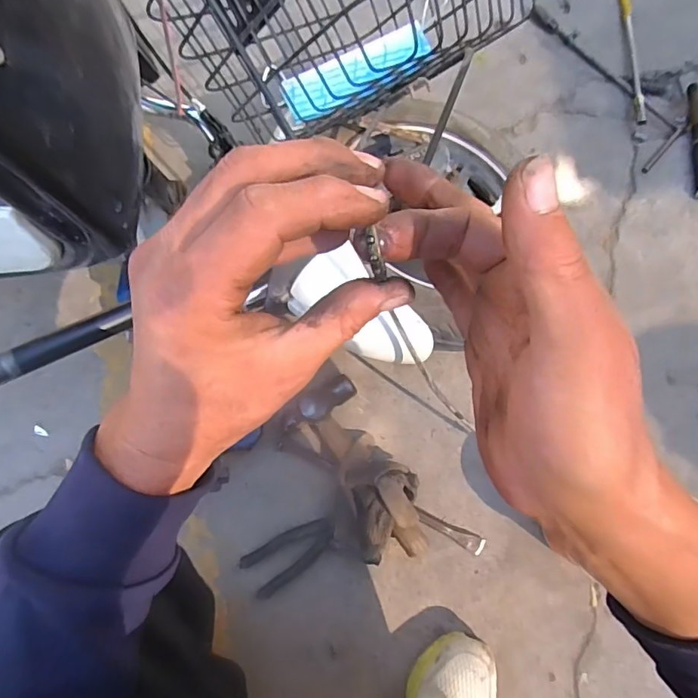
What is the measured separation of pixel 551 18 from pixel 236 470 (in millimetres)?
817

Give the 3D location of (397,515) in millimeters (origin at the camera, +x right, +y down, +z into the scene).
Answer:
(60, 208, 598)

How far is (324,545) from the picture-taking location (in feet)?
2.079

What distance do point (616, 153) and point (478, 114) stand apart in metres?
0.213

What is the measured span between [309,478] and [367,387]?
149 millimetres

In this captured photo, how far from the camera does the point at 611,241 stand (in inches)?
28.82

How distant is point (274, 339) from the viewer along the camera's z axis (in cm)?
19.3

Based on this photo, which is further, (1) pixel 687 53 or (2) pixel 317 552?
(1) pixel 687 53

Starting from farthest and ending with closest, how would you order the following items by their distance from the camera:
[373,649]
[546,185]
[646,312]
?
[646,312] > [373,649] > [546,185]

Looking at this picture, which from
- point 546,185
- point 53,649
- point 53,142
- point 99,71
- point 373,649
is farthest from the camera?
point 373,649

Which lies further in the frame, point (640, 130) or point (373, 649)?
point (640, 130)

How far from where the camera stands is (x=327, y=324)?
0.655ft

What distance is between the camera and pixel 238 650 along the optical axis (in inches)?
23.94

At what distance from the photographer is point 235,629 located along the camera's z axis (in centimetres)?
61.4

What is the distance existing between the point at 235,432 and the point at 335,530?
1.560ft

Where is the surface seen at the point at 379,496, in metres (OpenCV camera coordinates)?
(0.038, 0.183, 0.593)

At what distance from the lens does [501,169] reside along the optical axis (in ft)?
2.195

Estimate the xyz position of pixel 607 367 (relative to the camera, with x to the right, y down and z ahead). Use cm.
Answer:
(7.7, 0.6, 14.6)

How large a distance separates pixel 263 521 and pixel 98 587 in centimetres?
45.6

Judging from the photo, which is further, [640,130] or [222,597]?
[640,130]

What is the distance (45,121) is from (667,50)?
34.22 inches

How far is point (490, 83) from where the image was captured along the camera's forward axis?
0.786 m

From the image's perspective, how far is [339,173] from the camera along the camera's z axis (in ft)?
0.585
